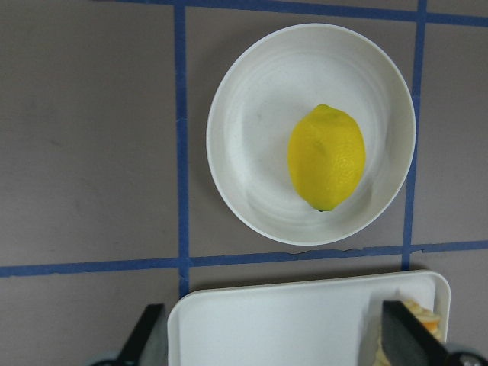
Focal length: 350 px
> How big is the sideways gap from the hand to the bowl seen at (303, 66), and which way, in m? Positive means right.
0.042
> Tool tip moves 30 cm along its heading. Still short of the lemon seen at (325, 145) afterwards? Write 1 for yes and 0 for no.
0
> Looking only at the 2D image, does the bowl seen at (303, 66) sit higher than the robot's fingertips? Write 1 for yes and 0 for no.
1
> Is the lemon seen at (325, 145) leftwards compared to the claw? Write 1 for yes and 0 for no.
0
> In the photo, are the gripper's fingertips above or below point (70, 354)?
above
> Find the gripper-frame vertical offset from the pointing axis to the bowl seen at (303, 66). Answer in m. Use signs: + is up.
0.146
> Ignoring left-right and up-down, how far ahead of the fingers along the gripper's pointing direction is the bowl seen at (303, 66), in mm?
187
